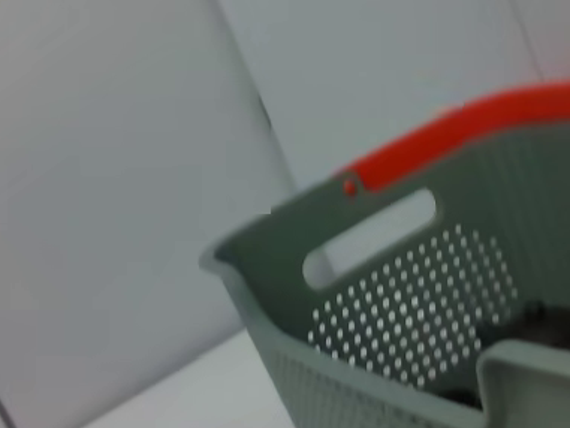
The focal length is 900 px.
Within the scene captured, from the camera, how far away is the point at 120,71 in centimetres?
89.8

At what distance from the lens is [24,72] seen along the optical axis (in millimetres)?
861

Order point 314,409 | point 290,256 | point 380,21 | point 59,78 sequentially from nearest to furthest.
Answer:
1. point 314,409
2. point 290,256
3. point 380,21
4. point 59,78

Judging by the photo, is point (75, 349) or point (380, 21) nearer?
point (380, 21)

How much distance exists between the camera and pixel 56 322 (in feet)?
2.959

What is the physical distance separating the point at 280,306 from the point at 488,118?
191 mm

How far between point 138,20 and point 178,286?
0.276 m

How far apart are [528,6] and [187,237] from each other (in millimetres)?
472

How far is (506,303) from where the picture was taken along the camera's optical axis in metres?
0.644

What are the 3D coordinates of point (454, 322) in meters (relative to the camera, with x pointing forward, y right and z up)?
(0.632, 0.117, -0.075)

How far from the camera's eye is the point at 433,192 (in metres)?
0.619

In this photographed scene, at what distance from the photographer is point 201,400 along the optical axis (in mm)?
837

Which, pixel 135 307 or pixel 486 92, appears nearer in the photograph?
pixel 486 92

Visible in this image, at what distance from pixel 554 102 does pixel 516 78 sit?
56 mm

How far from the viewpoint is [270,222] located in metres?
0.566

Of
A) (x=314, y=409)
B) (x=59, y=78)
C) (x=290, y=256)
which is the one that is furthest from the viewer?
(x=59, y=78)

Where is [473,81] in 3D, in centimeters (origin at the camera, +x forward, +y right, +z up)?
(66.5, 13.8, 9.7)

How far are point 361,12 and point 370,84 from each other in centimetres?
6.6

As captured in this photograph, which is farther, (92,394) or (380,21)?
(92,394)

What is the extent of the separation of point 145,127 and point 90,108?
59 mm

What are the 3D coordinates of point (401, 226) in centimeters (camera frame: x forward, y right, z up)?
(84.5, 10.9, -1.2)

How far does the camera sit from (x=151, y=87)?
2.995ft

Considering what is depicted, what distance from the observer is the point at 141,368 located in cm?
94.3
